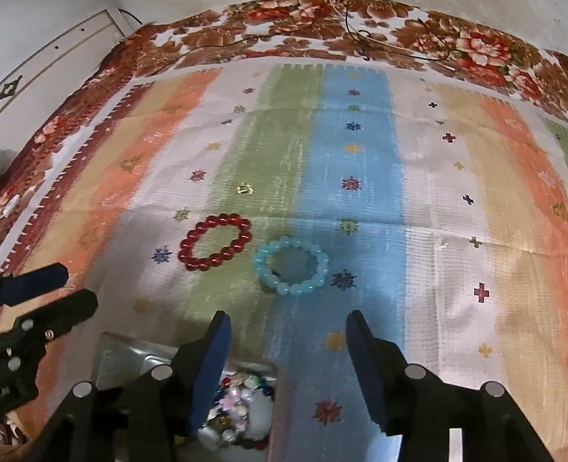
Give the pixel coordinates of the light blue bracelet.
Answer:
(291, 272)

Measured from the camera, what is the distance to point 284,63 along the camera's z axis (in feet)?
1.720

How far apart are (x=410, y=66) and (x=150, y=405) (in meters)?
0.677

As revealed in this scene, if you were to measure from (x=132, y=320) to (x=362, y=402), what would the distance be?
0.733 ft

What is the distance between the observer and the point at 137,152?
400 mm

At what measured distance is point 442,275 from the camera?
0.776ft

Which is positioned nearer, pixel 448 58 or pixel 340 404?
pixel 340 404

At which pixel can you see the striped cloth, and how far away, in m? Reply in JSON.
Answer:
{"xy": [497, 228], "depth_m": 0.255}

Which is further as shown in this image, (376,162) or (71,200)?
(71,200)

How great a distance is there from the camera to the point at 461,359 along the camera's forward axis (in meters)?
0.187

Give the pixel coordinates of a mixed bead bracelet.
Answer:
(240, 401)

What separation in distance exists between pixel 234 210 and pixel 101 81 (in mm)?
775

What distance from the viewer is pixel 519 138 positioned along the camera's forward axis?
0.350m

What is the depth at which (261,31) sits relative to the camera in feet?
2.149

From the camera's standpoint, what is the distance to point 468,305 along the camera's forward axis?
8.49 inches

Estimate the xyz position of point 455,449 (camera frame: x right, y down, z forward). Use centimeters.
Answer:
(13.6, 17.1, 14.0)

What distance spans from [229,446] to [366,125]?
41.1cm

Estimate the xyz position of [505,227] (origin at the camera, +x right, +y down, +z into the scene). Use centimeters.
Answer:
(25.8, -0.9, 25.5)

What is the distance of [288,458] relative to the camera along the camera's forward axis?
16.1cm

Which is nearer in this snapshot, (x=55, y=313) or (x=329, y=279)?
(x=55, y=313)
